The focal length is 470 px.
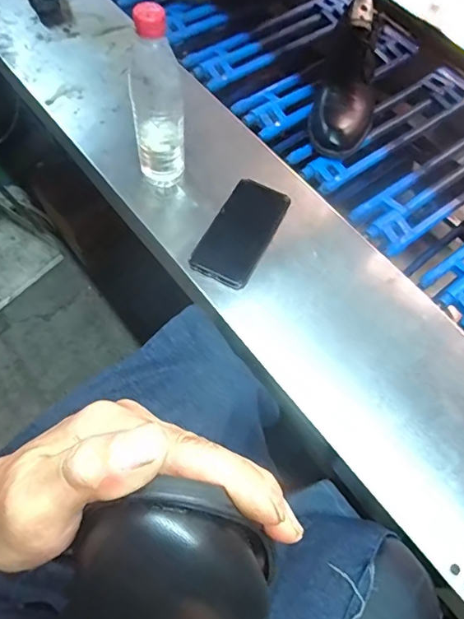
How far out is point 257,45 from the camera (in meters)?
0.93

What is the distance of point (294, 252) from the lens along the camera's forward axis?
634mm

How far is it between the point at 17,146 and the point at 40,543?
75.87 inches

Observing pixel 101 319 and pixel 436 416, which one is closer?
pixel 436 416

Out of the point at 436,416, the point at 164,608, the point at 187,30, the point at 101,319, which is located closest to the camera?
the point at 164,608

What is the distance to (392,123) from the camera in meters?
0.86

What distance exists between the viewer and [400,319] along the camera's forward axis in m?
0.59

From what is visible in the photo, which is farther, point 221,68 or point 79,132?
point 221,68

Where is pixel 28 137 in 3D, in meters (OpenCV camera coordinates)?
(-0.773, -0.654, 1.786)

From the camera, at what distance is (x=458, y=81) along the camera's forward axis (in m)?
0.90

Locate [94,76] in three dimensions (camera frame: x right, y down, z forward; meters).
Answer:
(-0.228, -0.386, 0.781)

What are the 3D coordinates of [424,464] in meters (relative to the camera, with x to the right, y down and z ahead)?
(0.214, 0.173, 0.514)

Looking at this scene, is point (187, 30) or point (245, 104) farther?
point (187, 30)

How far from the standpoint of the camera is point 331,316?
1.960 ft

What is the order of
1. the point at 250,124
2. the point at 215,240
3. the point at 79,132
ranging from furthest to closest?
the point at 250,124, the point at 79,132, the point at 215,240

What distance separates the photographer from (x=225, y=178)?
0.71 meters

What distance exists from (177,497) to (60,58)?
2.814 feet

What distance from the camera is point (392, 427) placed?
1.756 feet

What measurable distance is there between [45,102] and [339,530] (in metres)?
0.74

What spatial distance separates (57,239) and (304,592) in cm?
141.9

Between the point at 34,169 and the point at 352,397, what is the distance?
1729 mm

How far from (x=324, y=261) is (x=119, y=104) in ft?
1.36

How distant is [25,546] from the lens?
17.2 centimetres
